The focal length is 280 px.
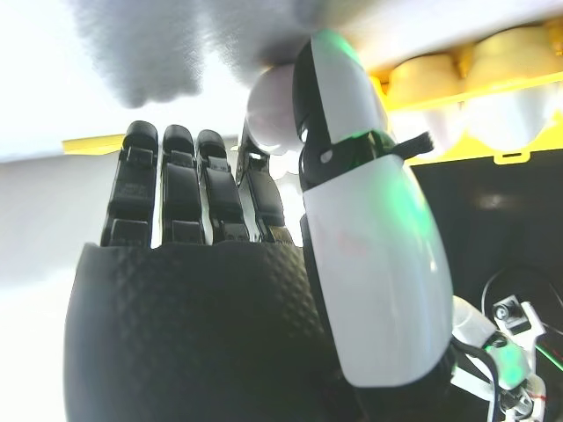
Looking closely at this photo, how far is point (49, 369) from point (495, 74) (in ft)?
1.436

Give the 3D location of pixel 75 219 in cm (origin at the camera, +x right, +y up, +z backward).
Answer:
(-23.1, 0.0, -30.1)

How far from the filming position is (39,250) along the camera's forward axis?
27.9cm

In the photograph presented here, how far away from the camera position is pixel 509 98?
0.404ft

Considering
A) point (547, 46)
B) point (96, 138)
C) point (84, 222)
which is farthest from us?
point (84, 222)

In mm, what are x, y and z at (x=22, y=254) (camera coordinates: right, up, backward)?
(-265, -36, -271)

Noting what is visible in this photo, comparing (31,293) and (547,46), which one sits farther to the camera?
(31,293)

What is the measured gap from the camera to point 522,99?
0.123 metres

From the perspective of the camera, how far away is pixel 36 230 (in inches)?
10.95

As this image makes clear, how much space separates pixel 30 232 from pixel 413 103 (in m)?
0.361

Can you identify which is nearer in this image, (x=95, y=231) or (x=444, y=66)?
(x=444, y=66)

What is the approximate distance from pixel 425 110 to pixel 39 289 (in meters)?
0.378

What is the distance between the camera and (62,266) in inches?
11.47

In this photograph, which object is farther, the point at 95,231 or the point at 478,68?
the point at 95,231

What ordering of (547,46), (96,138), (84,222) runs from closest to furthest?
(547,46) < (96,138) < (84,222)

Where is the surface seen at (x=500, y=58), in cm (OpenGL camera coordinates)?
(9.4, 7.0, -11.6)

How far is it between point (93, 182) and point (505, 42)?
0.374m

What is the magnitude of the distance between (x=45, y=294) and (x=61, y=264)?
3.4 cm

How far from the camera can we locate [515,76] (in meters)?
0.113

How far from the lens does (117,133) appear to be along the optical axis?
0.221 m

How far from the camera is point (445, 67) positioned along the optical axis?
13.6 centimetres

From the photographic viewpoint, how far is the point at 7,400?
25.8 cm
